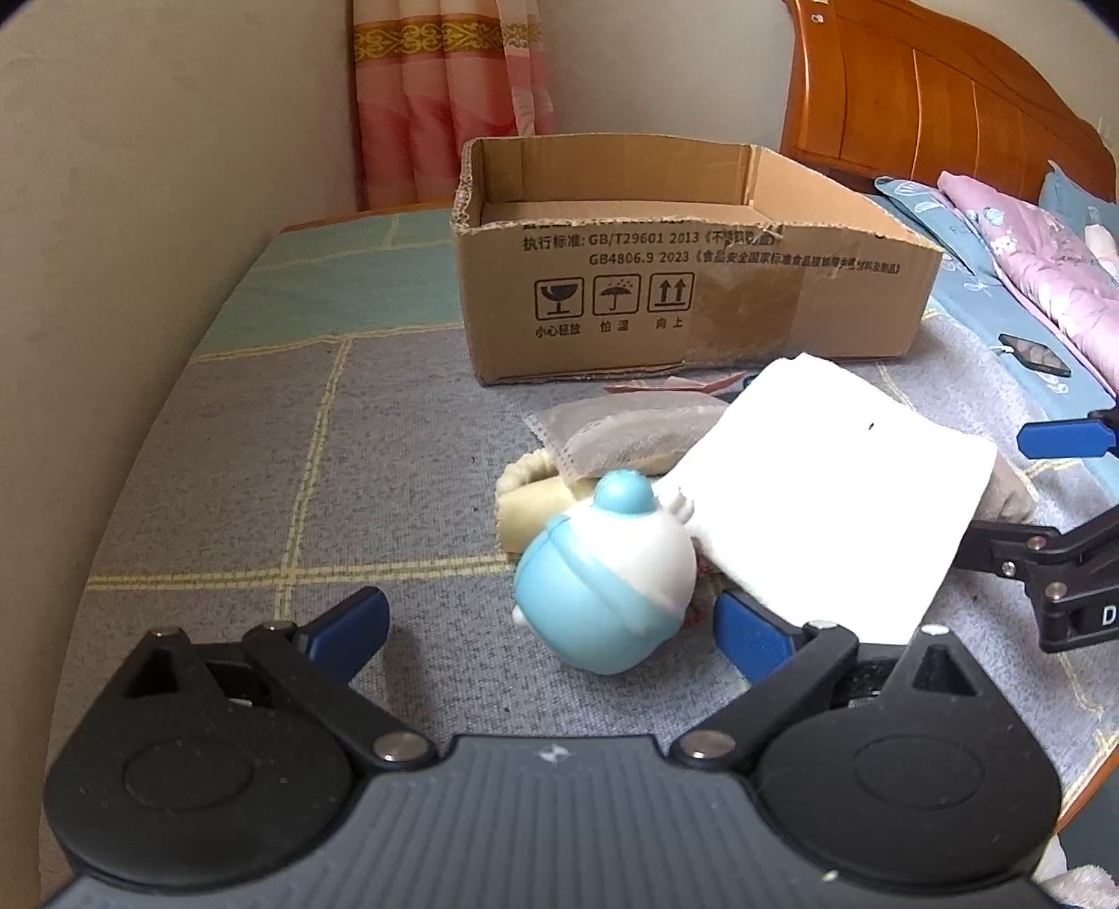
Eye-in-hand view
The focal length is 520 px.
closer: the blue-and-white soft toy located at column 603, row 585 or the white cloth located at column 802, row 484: the blue-and-white soft toy
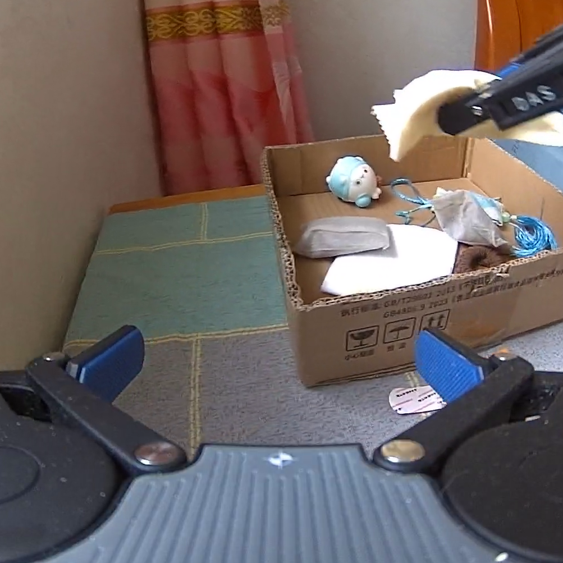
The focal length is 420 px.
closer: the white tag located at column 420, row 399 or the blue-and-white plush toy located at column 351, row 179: the white tag
